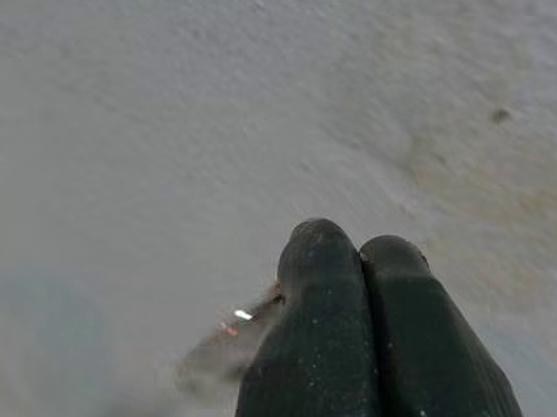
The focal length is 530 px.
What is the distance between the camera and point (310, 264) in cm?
8.0

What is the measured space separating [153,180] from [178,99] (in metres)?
0.04

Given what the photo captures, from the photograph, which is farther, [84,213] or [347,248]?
[84,213]

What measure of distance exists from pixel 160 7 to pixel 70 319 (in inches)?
6.96

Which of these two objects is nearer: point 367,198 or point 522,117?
point 522,117

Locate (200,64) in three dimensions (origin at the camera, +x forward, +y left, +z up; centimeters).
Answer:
(19.1, 2.7, 5.0)

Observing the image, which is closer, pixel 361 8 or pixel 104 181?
pixel 361 8

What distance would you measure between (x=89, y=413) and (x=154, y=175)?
0.576 ft

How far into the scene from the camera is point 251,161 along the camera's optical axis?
0.20 metres

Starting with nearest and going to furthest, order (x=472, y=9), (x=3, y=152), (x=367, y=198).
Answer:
(x=472, y=9)
(x=367, y=198)
(x=3, y=152)

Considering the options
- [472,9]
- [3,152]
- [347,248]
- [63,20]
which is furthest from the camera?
[3,152]

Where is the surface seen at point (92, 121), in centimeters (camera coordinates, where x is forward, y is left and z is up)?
(22.8, 7.6, 3.6)

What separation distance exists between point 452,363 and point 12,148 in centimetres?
25.1

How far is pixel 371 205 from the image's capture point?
17.7 centimetres

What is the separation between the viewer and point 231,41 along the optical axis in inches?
7.14

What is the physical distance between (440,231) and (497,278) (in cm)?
2.3

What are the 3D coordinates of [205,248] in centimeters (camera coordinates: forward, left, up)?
(22.1, 3.0, -1.7)

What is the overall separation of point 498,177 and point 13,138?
8.47 inches

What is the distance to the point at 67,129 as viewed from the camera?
9.33 inches

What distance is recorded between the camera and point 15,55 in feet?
0.78

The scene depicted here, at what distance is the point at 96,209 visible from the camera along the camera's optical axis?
0.25m

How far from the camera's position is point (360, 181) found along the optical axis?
6.93 inches

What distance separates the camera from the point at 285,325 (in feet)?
0.22
